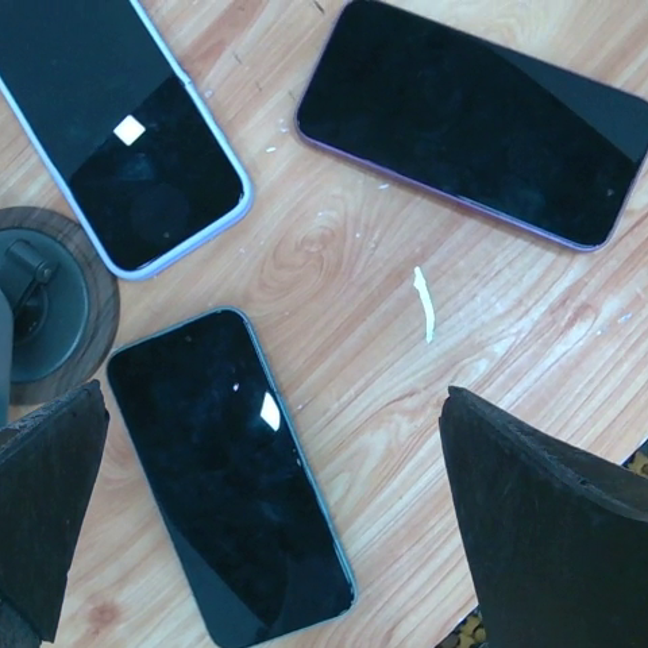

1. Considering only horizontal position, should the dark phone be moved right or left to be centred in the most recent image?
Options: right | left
left
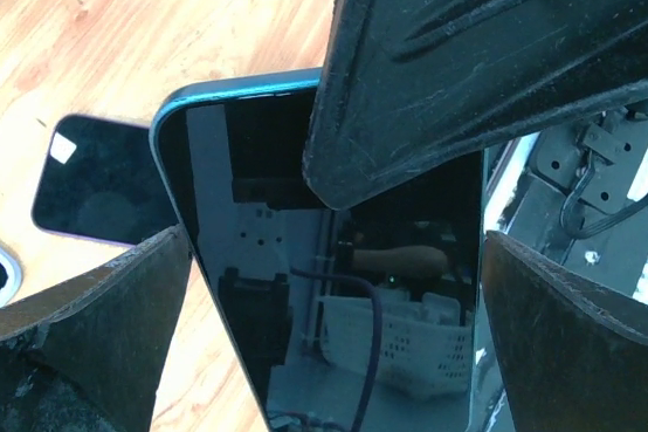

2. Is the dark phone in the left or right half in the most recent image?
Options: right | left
left
